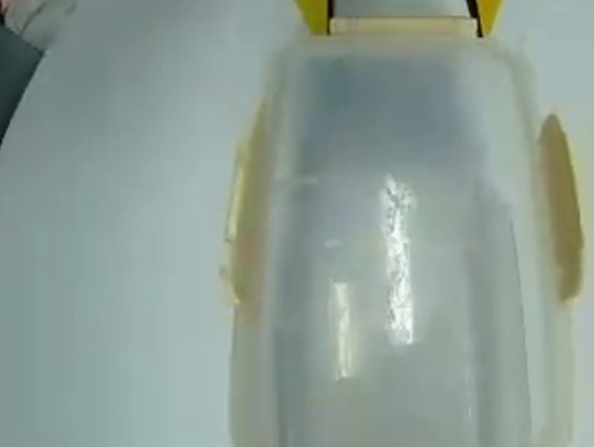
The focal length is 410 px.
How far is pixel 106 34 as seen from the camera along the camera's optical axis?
34.7 centimetres

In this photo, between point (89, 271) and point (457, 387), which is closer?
point (457, 387)

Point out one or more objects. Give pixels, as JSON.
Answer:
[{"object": "yellow latches", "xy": [559, 204]}]

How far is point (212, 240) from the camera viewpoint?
9.36 inches

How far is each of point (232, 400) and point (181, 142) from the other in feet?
0.552

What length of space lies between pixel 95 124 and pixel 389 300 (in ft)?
0.864

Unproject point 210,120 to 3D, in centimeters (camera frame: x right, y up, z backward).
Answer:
(-6.1, 7.1, -27.5)

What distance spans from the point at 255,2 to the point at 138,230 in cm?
21.8

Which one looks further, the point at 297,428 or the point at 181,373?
the point at 181,373

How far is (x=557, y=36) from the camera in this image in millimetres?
284

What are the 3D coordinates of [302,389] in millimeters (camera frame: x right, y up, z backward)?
(1, -70, -166)

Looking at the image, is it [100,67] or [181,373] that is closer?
[181,373]

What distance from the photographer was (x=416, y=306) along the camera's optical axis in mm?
170

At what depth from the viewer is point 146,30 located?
0.336 meters

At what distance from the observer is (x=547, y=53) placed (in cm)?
27.4

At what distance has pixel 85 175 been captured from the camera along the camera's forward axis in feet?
0.902

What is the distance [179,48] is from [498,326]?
31.2 centimetres

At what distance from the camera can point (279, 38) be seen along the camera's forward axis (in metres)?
0.302
